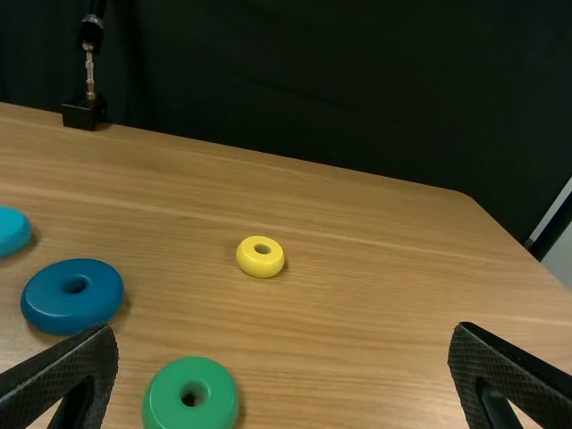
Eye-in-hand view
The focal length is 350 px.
more distant: the surface at 226,274 or the surface at 203,18:
the surface at 203,18
more distant: the surface at 155,66 or the surface at 52,403:
the surface at 155,66
more distant: the surface at 262,374 or the surface at 256,129:
the surface at 256,129
the surface at 499,90 distance to camera:
66 centimeters
dist the surface at 499,90 to the surface at 256,129:
47 centimeters
distance from the surface at 52,403 to the surface at 262,374:
20 centimeters
3D dist the surface at 155,66 to the surface at 226,274:
47 centimeters
